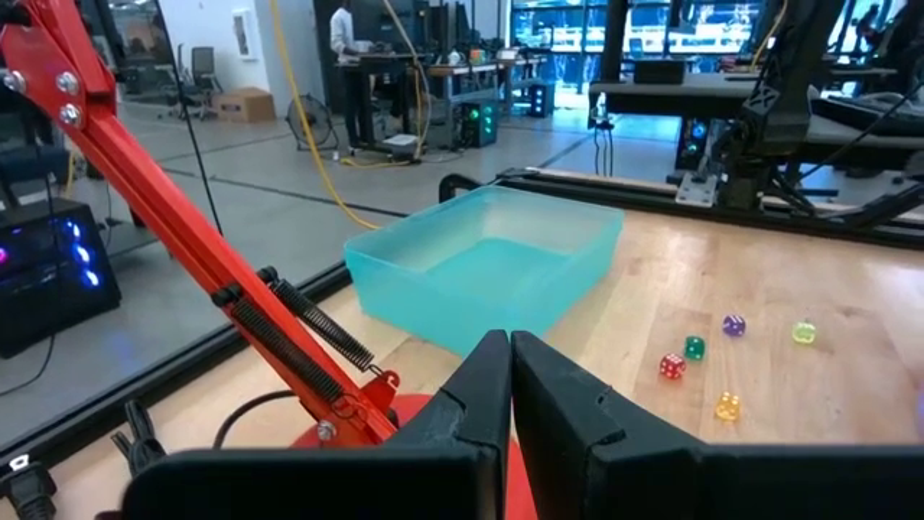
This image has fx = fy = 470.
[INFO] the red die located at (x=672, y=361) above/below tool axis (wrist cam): 137 millimetres down
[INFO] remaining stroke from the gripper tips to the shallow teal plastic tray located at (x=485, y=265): 412 millimetres
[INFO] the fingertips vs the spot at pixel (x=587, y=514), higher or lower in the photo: higher
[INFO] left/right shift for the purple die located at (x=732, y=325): 223 millimetres to the right
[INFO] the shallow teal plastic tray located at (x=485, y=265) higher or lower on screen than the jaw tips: higher
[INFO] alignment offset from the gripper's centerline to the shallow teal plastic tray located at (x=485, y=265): 11 millimetres to the right, 129 millimetres down
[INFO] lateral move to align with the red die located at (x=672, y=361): 147 millimetres to the right
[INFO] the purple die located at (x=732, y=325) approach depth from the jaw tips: 269 millimetres
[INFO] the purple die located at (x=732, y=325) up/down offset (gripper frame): 134 millimetres down
